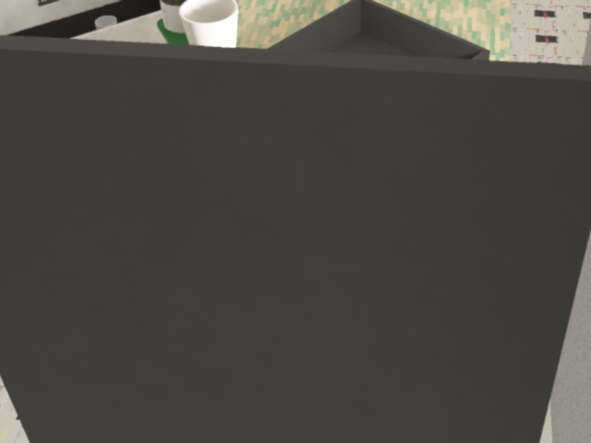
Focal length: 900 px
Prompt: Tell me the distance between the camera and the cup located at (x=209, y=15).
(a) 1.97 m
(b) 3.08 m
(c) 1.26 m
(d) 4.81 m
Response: (c)

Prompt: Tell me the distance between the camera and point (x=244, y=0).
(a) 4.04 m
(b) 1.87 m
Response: (b)

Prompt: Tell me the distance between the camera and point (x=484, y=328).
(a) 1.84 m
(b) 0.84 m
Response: (b)

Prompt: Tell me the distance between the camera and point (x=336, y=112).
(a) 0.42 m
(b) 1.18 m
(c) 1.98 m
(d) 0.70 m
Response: (d)

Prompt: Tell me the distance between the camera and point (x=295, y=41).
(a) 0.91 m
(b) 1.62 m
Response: (b)

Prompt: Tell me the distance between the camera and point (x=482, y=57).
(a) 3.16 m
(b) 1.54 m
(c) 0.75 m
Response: (b)

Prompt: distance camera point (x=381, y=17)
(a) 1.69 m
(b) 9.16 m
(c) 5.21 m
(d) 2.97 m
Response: (a)

